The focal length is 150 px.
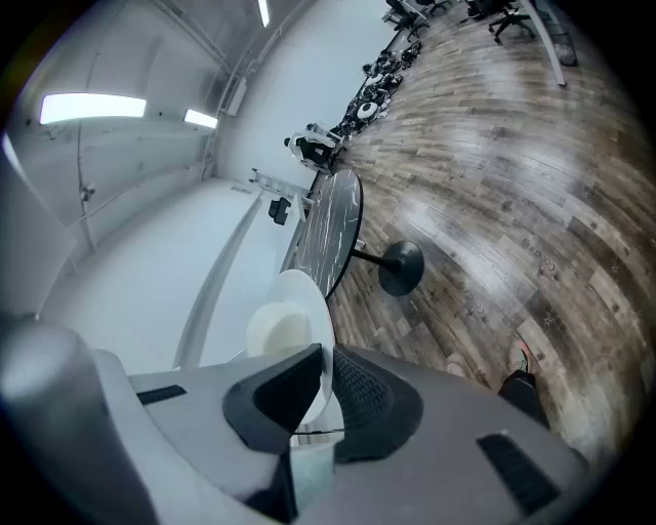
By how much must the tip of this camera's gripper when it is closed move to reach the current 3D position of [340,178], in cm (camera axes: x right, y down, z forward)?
(6.8, -50.5, 62.7)

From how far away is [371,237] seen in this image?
5.041ft

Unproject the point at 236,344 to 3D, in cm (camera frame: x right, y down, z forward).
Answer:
(-80.2, 67.0, 114.2)

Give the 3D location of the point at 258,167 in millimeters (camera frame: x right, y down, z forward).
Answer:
(-1971, -2783, 3698)

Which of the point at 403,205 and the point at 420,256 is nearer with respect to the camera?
the point at 420,256

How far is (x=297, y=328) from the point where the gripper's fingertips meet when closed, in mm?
27

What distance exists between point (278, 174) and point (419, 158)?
3.987 meters

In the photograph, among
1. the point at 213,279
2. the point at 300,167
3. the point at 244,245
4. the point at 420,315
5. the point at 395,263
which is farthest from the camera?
the point at 300,167

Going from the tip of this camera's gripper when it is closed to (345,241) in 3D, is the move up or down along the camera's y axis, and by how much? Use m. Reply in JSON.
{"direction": "up", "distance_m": 0.142}

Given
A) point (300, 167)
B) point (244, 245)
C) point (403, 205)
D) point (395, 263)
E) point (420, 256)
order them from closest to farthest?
point (420, 256) → point (395, 263) → point (403, 205) → point (244, 245) → point (300, 167)

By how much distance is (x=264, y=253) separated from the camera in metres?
2.239

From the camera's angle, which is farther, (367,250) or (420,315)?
(367,250)

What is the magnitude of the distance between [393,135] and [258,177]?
3.779 metres

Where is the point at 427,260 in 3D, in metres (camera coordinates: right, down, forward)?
(0.665, -0.038, 0.938)

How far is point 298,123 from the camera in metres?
3.133

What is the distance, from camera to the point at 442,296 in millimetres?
799

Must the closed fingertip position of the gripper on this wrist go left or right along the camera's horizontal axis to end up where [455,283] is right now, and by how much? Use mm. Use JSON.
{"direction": "right", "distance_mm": 734}

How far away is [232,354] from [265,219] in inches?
104.33

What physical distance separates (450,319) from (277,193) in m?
4.791

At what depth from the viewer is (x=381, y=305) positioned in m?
1.223

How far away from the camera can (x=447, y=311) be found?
74.9 cm

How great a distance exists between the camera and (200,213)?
2.055 metres

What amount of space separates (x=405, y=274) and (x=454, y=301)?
0.400 metres

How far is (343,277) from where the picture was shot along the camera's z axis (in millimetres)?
1843

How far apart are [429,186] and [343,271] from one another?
107.7 centimetres

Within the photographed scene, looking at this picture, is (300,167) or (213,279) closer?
(213,279)

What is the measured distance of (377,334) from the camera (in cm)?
117.7
